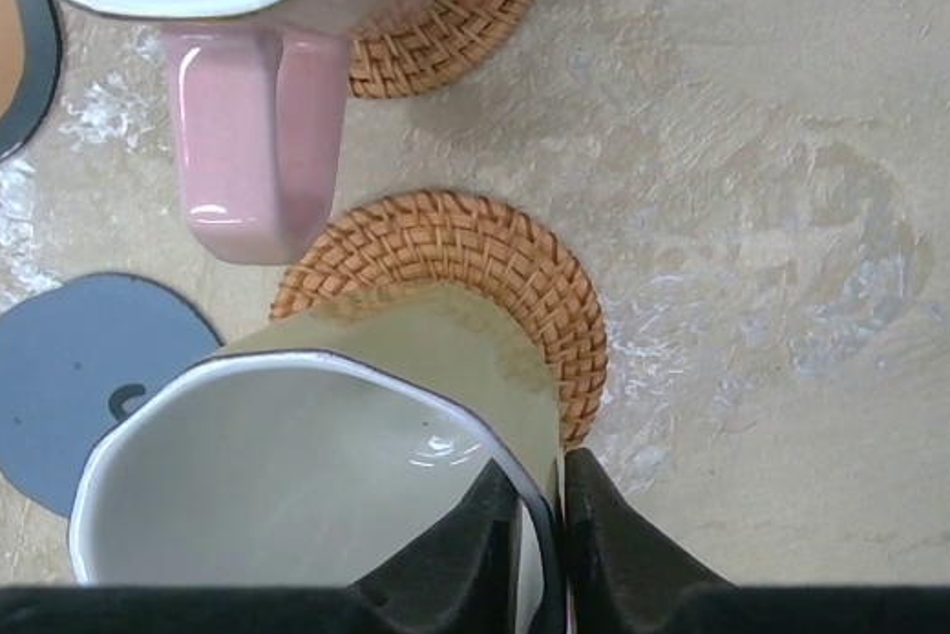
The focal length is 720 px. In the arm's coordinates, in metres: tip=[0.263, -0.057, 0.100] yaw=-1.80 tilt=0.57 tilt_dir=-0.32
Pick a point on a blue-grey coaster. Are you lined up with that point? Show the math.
Blue-grey coaster: at (81, 353)
Going straight down, the gripper lands at: (543, 462)
Error right in the image ≈ -0.140 m
Error up in the image ≈ 0.001 m
Image right, in the arm's axes = (cos(yaw), sin(yaw)) = (cos(-1.80), sin(-1.80)) = (-0.227, -0.974)
Image up, in the arm's axes = (-sin(yaw), cos(yaw)) = (0.974, -0.227)
Move = error right × image right + error up × image up = -0.140 × (-0.227, -0.974) + 0.001 × (0.974, -0.227) = (0.033, 0.136) m
New position = tip + move = (0.263, -0.057) + (0.033, 0.136) = (0.296, 0.079) m
Length of the move = √(0.033² + 0.136²) = 0.140 m
Lined up (within 0.02 m)? 0.140 ≥ 0.02, so no
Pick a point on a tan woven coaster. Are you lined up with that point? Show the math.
Tan woven coaster: at (477, 243)
Going straight down, the gripper lands at: (543, 462)
Error right in the image ≈ -0.015 m
Error up in the image ≈ 0.034 m
Image right, in the arm's axes = (cos(yaw), sin(yaw)) = (cos(-1.80), sin(-1.80)) = (-0.227, -0.974)
Image up, in the arm's axes = (-sin(yaw), cos(yaw)) = (0.974, -0.227)
Move = error right × image right + error up × image up = -0.015 × (-0.227, -0.974) + 0.034 × (0.974, -0.227) = (0.037, 0.007) m
New position = tip + move = (0.263, -0.057) + (0.037, 0.007) = (0.300, -0.050) m
Length of the move = √(0.037² + 0.007²) = 0.038 m
Lined up (within 0.02 m)? 0.038 ≥ 0.02, so no
